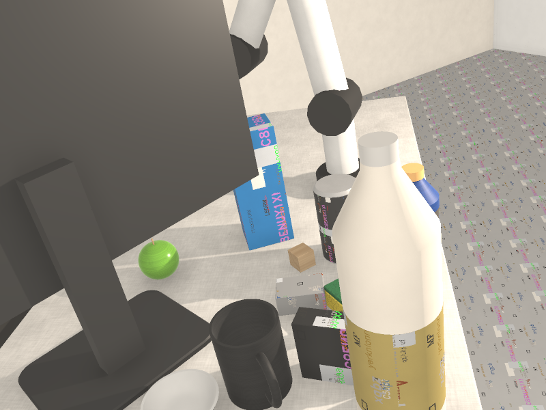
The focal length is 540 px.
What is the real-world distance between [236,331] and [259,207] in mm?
260

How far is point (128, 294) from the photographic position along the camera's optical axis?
2.722ft

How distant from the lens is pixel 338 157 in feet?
3.15

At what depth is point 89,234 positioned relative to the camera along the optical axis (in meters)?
0.60

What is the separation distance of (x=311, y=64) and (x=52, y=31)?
17.75 inches

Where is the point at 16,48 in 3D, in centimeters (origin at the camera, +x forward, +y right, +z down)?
(52.9, -25.2, -15.3)

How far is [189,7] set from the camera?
2.137 feet

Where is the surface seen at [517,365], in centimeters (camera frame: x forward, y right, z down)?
(151.4, 68.9, 45.1)

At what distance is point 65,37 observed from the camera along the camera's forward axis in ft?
1.83

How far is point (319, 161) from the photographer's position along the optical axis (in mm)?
1125

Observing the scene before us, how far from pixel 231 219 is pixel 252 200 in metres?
0.15

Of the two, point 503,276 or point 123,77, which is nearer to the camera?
point 123,77

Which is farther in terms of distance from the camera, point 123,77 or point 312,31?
point 312,31

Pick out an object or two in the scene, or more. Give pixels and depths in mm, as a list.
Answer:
- bottle (391, 284): 418 mm
- box (264, 191): 834 mm
- mug (252, 357): 556 mm

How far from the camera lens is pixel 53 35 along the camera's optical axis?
0.55m

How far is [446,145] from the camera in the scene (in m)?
2.81

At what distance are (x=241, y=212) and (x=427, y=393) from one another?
0.43 metres

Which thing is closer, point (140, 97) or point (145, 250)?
point (140, 97)
